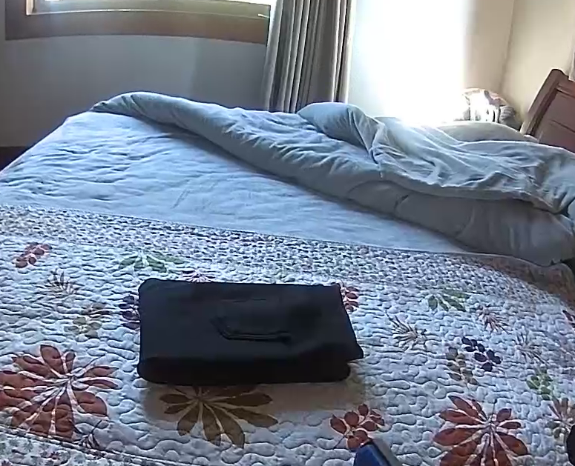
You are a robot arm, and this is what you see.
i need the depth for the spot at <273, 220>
It's about 114 cm away.
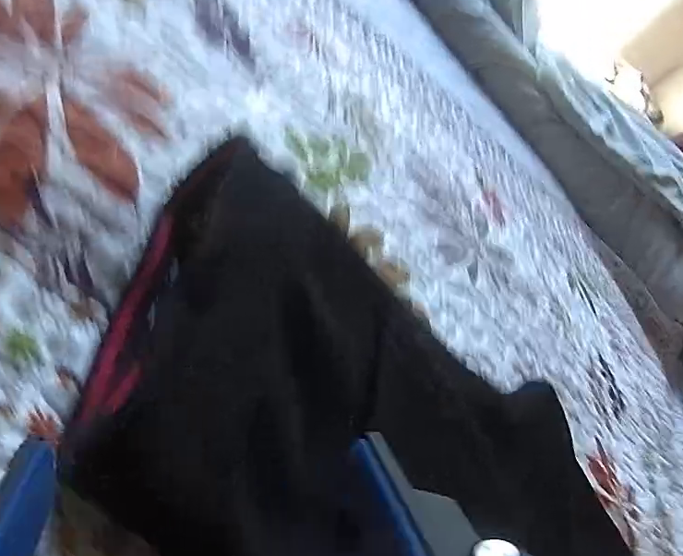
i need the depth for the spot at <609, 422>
It's about 60 cm away.
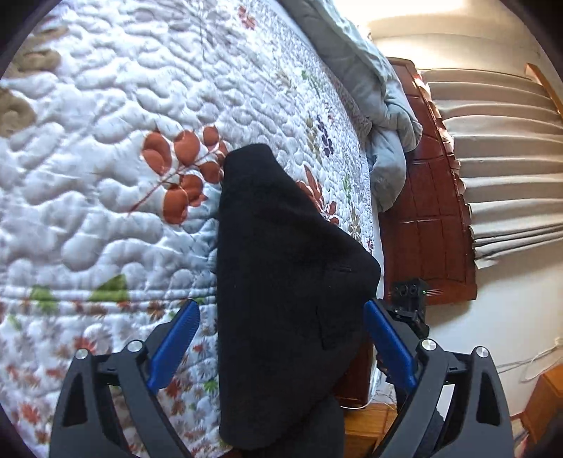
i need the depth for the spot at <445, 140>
It's about 97 cm away.
